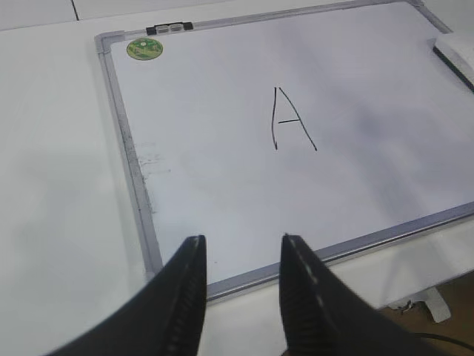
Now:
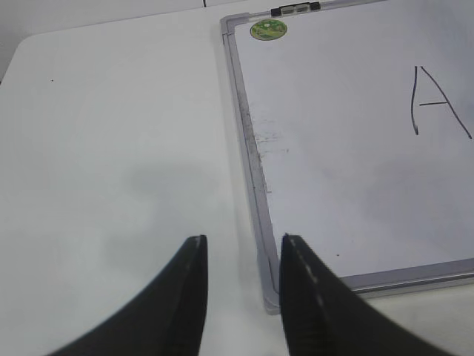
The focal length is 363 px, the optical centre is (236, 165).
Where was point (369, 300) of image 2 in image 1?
[242, 297]
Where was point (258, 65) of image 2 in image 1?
[137, 86]
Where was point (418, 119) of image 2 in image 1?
[277, 135]
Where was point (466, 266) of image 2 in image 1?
hidden
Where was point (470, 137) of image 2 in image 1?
[316, 149]
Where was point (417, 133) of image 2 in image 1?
[276, 148]
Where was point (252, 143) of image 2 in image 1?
[136, 166]
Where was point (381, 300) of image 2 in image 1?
[252, 294]
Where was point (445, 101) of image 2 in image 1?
[297, 118]
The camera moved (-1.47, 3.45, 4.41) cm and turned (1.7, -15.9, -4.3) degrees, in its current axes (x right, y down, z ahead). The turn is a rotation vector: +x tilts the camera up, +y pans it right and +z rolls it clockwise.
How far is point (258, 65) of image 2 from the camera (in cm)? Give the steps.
Match in image 1: (137, 86)
Lens distortion: small
With the camera's turn undone = (137, 86) rotated by (-1.7, 15.9, 4.3) degrees = (246, 96)
Shift in y = 96 − 65 = 31 px
Pixels from centre = 96 − 165 = -69 px
Depth = (focal length × move down − pixels from centre × move ahead) / shift = (363 × 3.45 − (-69) × 4.41) / 31 = (1252.35 − (-304.29)) / 31 = 1556.64 / 31 = 50.2 cm
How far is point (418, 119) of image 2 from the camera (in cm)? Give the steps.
Match in image 1: (277, 135)
Lens distortion: small
With the camera's turn undone = (277, 135) rotated by (-1.7, 15.9, 4.3) degrees = (387, 151)
Shift in y = 151 − 119 = 32 px
Pixels from centre = 151 − 165 = -14 px
Depth = (focal length × move down − pixels from centre × move ahead) / shift = (363 × 3.45 − (-14) × 4.41) / 32 = (1252.35 − (-61.74)) / 32 = 1314.09 / 32 = 41.1 cm
